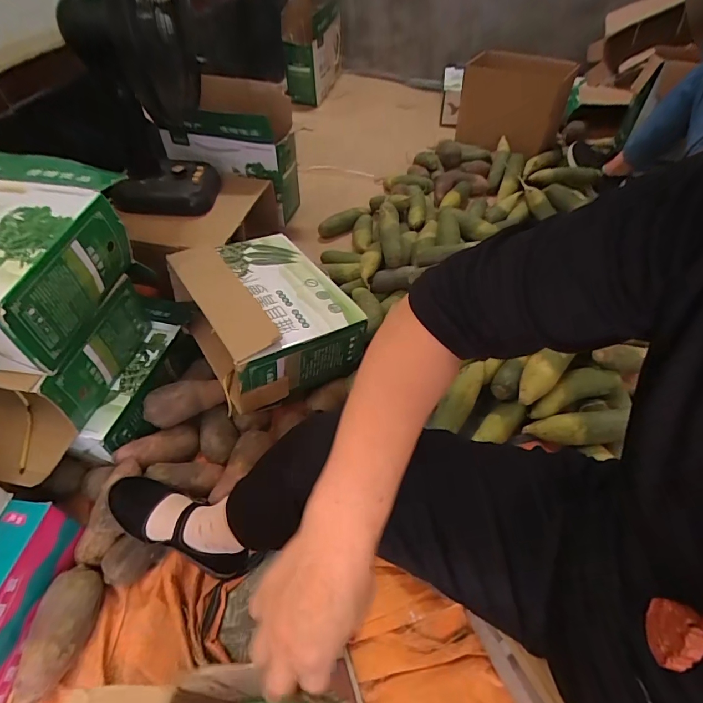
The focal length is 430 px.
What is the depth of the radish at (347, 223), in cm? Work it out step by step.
Endpoints: (318, 232), (370, 211)
True size ≈ 17.0 cm
Apparent size = √((370 - 318)² + (232 - 211)²) = 56 px
Depth = focal length · true size / apparent size = 430 · 17.0 / 56 = 130.5 cm
